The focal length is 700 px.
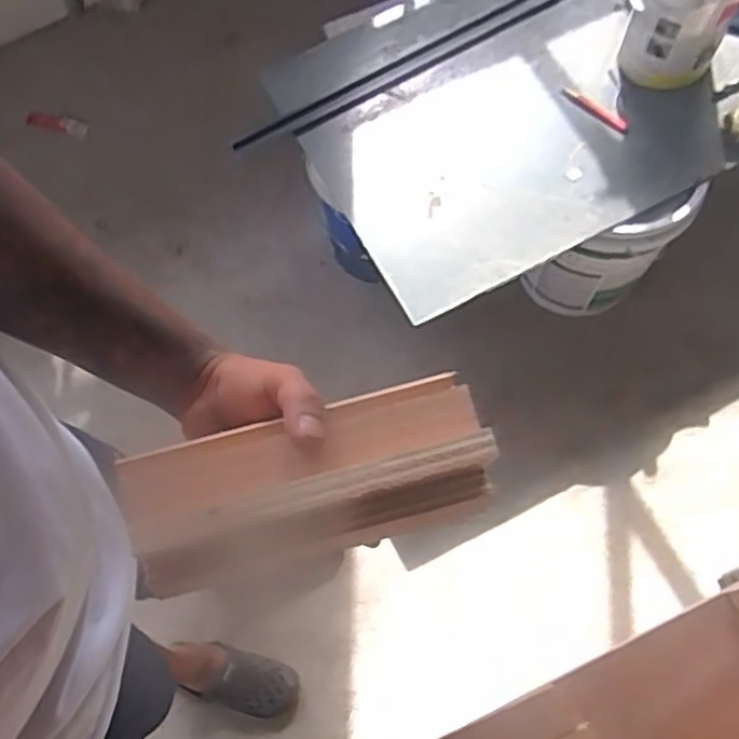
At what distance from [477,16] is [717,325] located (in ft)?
2.641

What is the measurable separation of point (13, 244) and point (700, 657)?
0.547 m

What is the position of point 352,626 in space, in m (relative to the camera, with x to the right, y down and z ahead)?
(-0.036, 0.520, 1.357)

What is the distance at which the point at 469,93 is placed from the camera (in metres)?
1.447

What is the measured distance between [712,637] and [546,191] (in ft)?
3.251

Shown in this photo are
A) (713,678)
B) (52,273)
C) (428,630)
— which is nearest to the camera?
(52,273)

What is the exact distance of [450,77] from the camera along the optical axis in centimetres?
147.1

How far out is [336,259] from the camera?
169.8cm

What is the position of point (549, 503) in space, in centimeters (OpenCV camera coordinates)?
(36.5, 28.2, 145.7)

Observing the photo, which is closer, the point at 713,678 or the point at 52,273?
the point at 52,273

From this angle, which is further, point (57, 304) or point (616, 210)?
point (616, 210)

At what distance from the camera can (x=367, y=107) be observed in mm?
1462

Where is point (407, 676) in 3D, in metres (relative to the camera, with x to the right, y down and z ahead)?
(0.073, 0.601, 1.305)

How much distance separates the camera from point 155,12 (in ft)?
6.672

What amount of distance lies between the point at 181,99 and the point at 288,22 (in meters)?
0.335

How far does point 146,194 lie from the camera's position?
1.845 meters

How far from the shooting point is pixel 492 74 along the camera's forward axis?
1.458m

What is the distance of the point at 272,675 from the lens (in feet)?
4.115

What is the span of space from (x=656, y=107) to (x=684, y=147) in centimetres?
11.0

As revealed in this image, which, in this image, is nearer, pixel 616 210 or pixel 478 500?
pixel 478 500

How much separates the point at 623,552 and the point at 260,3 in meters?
1.631

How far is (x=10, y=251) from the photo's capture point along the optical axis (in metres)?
0.418

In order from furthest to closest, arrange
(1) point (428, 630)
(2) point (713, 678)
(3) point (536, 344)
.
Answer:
(3) point (536, 344) → (1) point (428, 630) → (2) point (713, 678)
